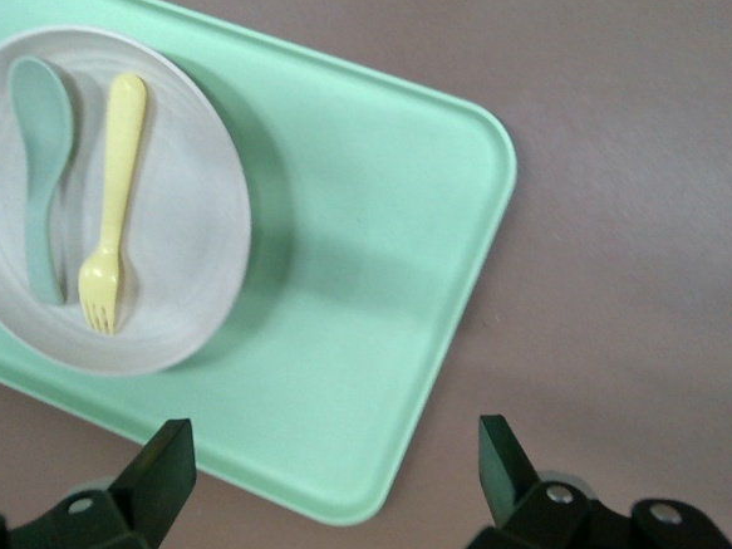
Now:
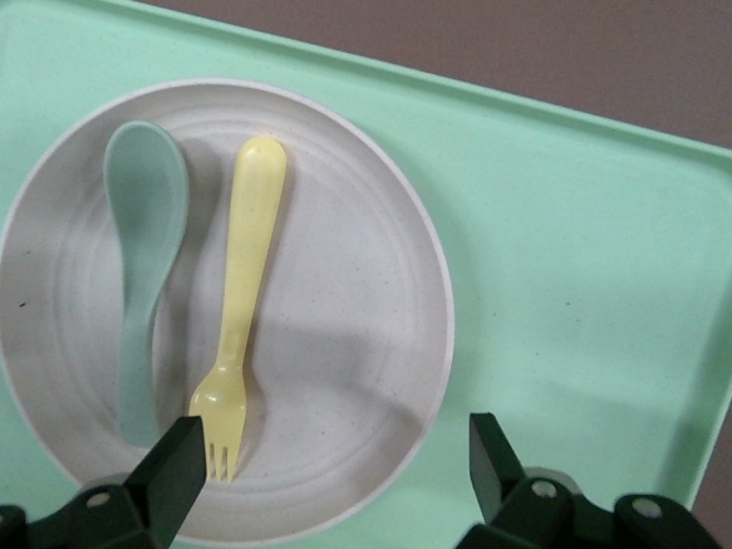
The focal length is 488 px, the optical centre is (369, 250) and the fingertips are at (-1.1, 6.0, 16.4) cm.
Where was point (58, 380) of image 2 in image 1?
out of view
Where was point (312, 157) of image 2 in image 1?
[166, 92]
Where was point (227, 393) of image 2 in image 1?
[107, 269]
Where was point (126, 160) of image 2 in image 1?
[23, 86]
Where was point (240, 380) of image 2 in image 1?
[116, 260]
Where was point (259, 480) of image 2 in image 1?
[133, 334]
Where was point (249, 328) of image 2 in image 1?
[122, 221]
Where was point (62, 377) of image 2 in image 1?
out of view
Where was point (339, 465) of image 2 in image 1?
[188, 328]
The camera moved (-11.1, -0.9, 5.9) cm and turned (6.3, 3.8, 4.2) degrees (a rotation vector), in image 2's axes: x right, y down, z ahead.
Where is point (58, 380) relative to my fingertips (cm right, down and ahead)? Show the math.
Match in image 1: out of view, so can't triangulate
Estimated depth ~ 21.7 cm
Right of the camera ~ -14.0 cm
Down from the camera ~ 5.8 cm
From the fingertips = (right, down, depth) - fingertips = (-14.0, 5.8, 21.7) - (-1.1, 6.0, 16.4) = (-12.9, -0.2, 5.3) cm
Between the fingers? no
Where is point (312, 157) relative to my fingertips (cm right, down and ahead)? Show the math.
Match in image 1: (166, 92)
Lens distortion: small
Without the rotation = (166, 92) rotated by (-6.3, -3.8, -4.2) degrees = (124, 162)
Disparity in x = 124 - 312 = -188 px
Pixels from centre = 124 - 369 = -245 px
Depth = (focal length * move right - pixels from centre * move ahead) / disparity = (488 * (-11.1) - (-245) * 5.9) / (-188) = (-5416.8 - (-1445.5)) / (-188) = -3971.3 / (-188) = 21.1 cm
Right of the camera = (x - centre x) * depth / focal length = (312 - 369) * 21.1 / 488 = -2.5 cm
Down from the camera = (y - centre y) * depth / focal length = (157 - 250) * 21.1 / 488 = -4.0 cm
From the fingertips = (right, down, depth) - fingertips = (-2.5, -4.0, 21.1) - (-1.1, 6.0, 16.4) = (-1.4, -10.0, 4.7) cm
Between the fingers? no
